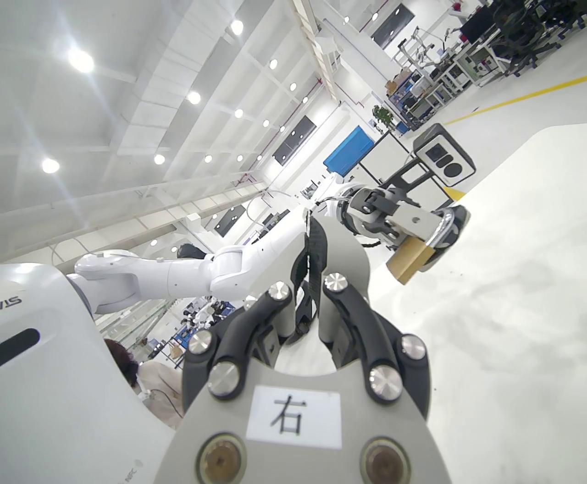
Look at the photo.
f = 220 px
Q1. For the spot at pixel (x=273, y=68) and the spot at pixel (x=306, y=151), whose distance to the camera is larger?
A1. spot at pixel (x=306, y=151)

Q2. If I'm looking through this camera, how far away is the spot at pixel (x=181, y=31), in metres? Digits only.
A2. 2.54

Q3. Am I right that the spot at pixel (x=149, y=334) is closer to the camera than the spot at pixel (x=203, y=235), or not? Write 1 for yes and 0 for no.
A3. 1

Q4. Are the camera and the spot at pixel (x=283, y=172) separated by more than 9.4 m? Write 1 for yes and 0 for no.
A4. 0

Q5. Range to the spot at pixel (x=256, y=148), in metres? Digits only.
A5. 5.95

